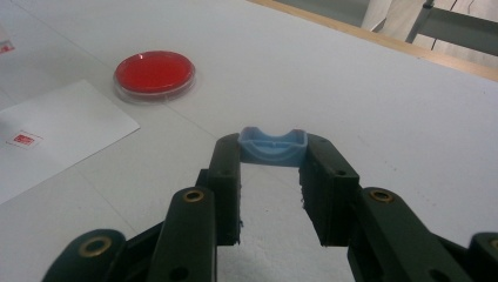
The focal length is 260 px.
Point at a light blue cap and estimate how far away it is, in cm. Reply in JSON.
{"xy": [273, 154], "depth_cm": 9.7}
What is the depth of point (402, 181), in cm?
19.4
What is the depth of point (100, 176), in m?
0.182
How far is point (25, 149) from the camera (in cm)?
19.4
